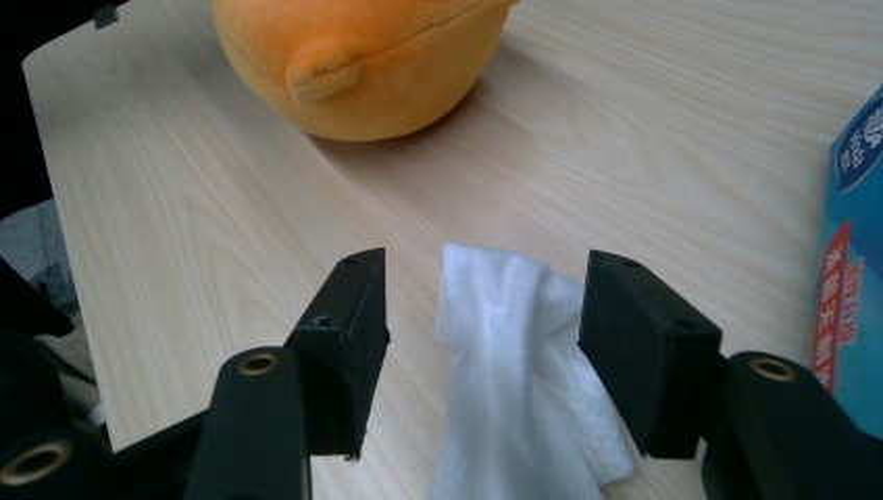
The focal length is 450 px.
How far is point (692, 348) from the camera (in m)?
0.068
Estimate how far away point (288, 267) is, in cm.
20.5
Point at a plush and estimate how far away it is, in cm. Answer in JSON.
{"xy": [363, 67], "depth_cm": 17.5}
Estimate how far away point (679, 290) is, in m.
0.158
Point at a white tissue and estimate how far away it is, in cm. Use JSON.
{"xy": [534, 444], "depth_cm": 12.6}
